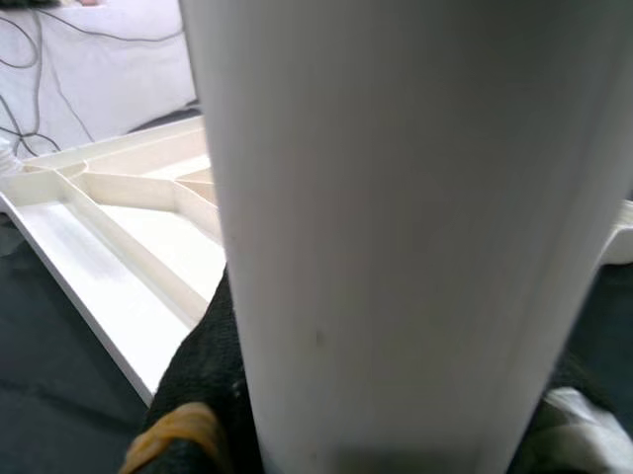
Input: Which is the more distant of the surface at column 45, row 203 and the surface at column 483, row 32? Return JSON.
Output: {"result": "surface at column 45, row 203"}
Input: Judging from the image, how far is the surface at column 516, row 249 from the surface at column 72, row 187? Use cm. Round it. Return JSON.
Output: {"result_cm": 36}
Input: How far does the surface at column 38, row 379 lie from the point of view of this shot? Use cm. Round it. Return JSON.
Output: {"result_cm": 21}
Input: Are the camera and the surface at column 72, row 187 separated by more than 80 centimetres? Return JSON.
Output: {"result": false}
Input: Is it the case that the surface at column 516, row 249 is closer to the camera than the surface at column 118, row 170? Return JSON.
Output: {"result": true}
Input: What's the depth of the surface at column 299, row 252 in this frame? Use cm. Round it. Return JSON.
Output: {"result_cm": 5}
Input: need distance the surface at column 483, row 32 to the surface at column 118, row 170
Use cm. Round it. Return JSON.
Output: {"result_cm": 38}
